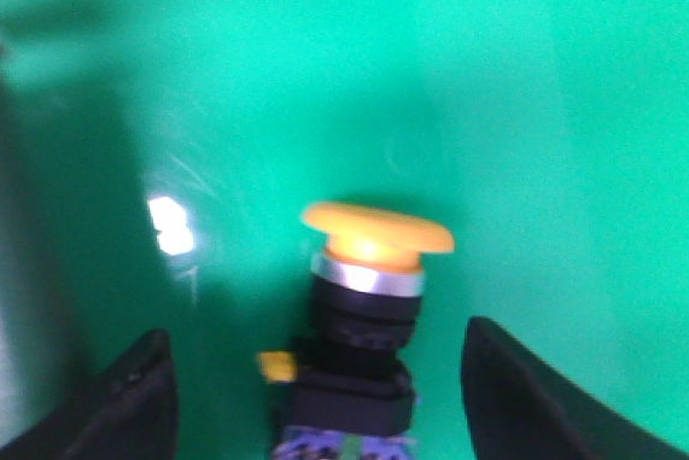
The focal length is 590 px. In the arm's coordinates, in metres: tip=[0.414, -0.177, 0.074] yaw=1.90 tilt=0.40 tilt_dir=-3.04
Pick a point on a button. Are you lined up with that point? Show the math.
Button: pixel (365, 331)
Spot straight below the gripper: (315, 341)
Gap right in the image ≈ 0.012 m
Gap up in the image ≈ 0.003 m
Image right, in the arm's axes = (cos(yaw), sin(yaw)) = (cos(1.90), sin(1.90)) = (-0.323, 0.946)
Image up, in the arm's axes = (-sin(yaw), cos(yaw)) = (-0.946, -0.323)
Move = gap right * image right + gap up * image up = 0.012 * (-0.323, 0.946) + 0.003 * (-0.946, -0.323) = (-0.007, 0.010) m
New position = tip + move = (0.414, -0.177) + (-0.007, 0.010) = (0.407, -0.167) m
Length of the move = sqrt((-0.007)^2 + 0.010^2) = 0.012 m
Lined up (within 0.02 m)? 0.012 < 0.02, so yes
